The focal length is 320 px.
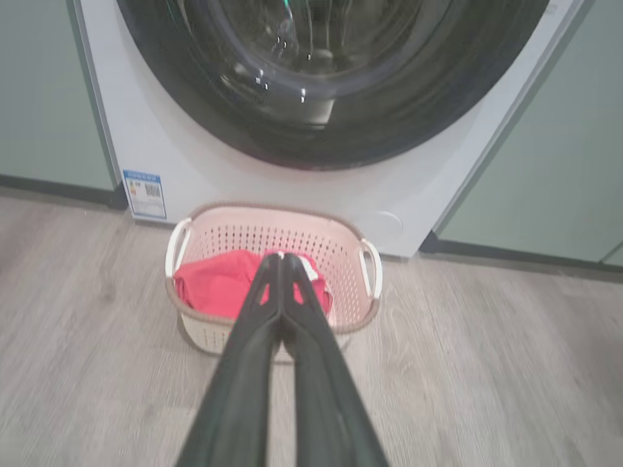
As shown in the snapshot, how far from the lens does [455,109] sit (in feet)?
1.457

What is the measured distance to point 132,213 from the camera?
0.639 metres

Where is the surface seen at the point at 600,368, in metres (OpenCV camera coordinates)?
(0.590, 0.276, 0.642)

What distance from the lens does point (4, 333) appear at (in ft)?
1.491

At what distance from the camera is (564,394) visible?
1.910 ft

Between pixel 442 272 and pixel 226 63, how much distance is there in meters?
0.629

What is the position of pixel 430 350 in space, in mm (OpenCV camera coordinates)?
(223, 220, 597)

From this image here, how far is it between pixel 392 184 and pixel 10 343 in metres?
0.684

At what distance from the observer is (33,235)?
601 mm

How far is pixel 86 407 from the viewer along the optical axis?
41.0 cm

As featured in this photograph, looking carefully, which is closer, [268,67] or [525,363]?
[268,67]

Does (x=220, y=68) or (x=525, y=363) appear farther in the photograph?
(x=525, y=363)

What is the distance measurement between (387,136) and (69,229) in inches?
25.76

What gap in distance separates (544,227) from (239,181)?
63.1 centimetres

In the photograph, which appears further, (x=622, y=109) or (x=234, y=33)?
(x=622, y=109)

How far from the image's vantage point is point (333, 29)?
444 millimetres

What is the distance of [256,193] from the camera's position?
0.593 meters

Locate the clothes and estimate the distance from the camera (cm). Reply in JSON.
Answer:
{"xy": [220, 282], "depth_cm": 46.7}

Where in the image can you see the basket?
[359,305]
